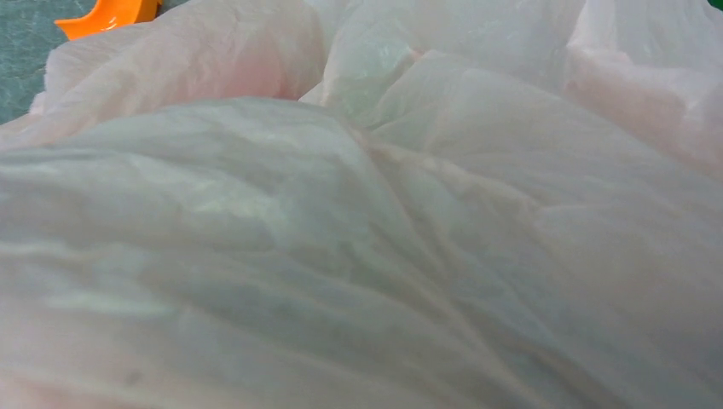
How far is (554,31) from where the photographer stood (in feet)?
0.676

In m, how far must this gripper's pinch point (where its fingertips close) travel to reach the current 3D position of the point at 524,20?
0.166

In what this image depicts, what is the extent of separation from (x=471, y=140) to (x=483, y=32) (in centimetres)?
7.8

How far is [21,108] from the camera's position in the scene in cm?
26.0

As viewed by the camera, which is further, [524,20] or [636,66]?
[524,20]

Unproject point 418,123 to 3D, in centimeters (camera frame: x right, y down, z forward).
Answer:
(2.8, -4.0, 17.9)

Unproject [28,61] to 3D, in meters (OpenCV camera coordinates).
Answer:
(-0.237, -0.103, 0.262)

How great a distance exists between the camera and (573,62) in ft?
0.661

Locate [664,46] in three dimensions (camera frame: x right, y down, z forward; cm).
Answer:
(15.7, -8.2, 18.8)

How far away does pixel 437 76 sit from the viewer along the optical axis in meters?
0.187

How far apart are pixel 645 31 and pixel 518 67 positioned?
0.065m

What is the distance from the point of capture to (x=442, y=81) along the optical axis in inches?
7.32

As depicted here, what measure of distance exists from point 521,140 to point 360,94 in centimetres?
8.2

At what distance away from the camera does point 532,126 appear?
0.574ft

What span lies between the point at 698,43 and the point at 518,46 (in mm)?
84

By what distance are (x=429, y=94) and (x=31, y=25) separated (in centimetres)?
29.2

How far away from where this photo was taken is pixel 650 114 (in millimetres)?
187

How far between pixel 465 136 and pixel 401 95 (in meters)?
0.039

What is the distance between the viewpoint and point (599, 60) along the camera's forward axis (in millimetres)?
195

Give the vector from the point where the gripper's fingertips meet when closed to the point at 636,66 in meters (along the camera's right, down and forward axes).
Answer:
(0.144, -0.089, 0.038)

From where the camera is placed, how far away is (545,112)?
0.176m
